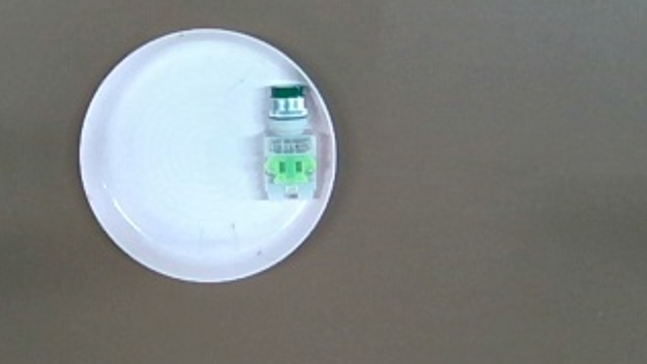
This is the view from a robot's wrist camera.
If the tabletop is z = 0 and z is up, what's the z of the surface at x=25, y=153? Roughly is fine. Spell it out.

zero millimetres

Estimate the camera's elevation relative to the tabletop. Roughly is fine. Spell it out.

five hundred eighty millimetres

